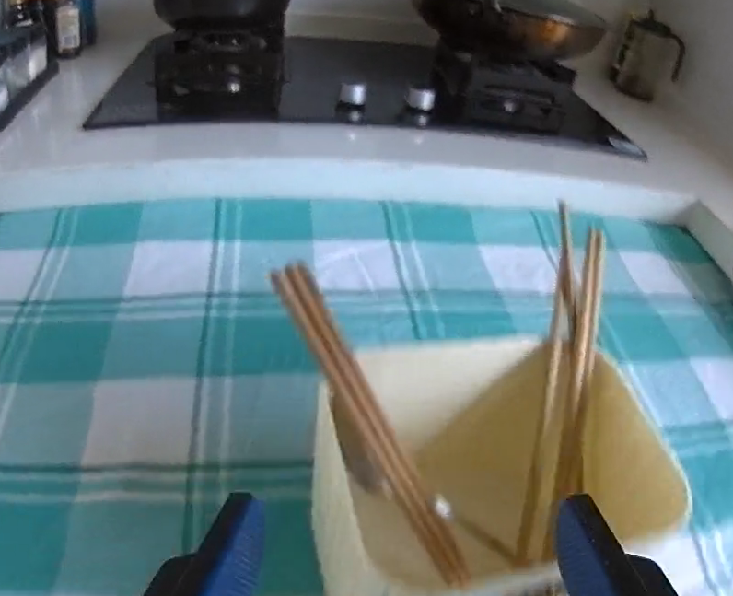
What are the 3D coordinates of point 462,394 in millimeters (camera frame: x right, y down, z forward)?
(52, 52, 302)

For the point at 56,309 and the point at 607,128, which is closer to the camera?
the point at 56,309

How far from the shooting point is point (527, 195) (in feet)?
2.11

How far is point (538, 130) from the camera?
0.74 meters

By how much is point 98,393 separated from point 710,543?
1.547ft

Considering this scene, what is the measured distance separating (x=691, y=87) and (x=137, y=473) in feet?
3.67

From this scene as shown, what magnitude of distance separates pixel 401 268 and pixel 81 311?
0.30 metres

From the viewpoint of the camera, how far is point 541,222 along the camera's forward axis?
2.091ft

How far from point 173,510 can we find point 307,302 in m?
0.17

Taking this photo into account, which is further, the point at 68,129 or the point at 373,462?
the point at 68,129

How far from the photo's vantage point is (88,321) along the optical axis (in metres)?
0.44

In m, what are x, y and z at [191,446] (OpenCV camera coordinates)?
(-0.120, 0.098, 0.365)

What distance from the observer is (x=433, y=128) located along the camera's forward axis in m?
0.69

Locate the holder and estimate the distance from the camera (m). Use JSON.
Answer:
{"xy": [634, 477], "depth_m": 0.260}

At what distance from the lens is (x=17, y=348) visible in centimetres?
41.1

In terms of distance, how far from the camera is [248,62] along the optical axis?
0.74m

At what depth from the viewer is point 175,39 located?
2.364ft

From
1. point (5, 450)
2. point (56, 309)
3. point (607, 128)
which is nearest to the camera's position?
point (5, 450)
